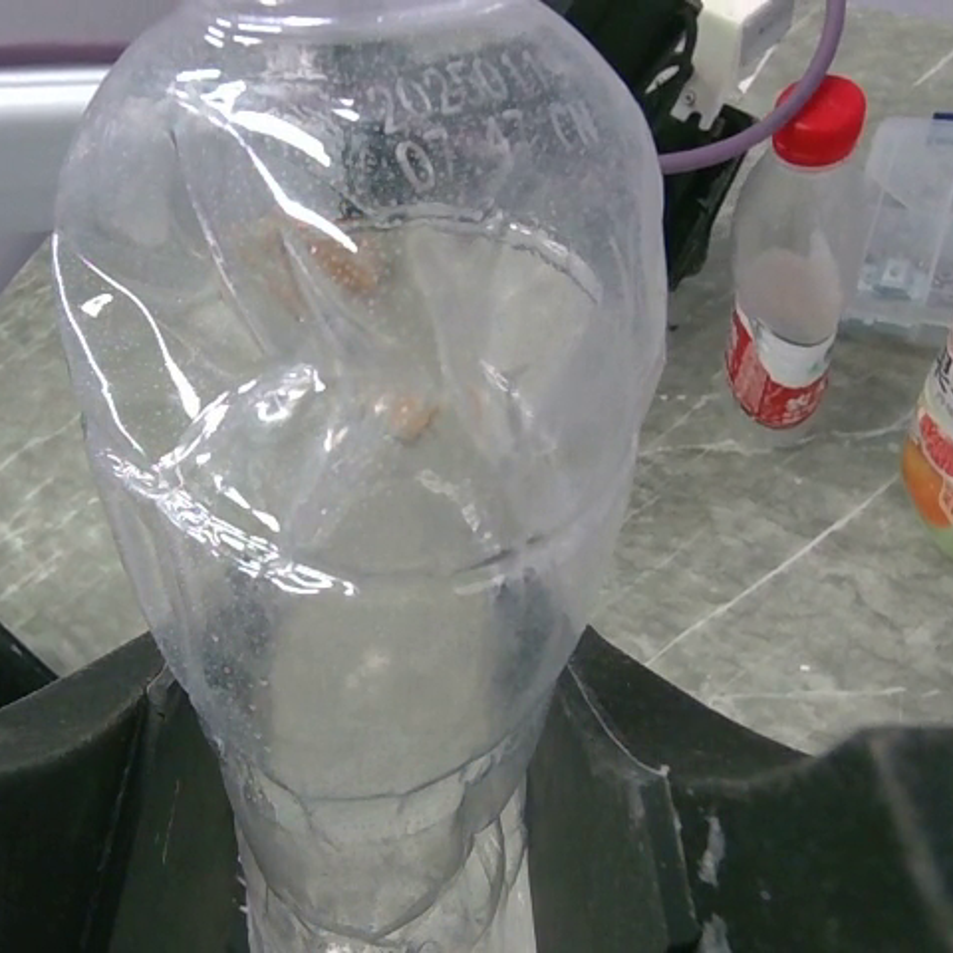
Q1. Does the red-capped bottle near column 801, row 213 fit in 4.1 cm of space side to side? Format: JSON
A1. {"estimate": false}

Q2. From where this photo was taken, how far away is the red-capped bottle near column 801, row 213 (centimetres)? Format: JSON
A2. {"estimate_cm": 34.8}

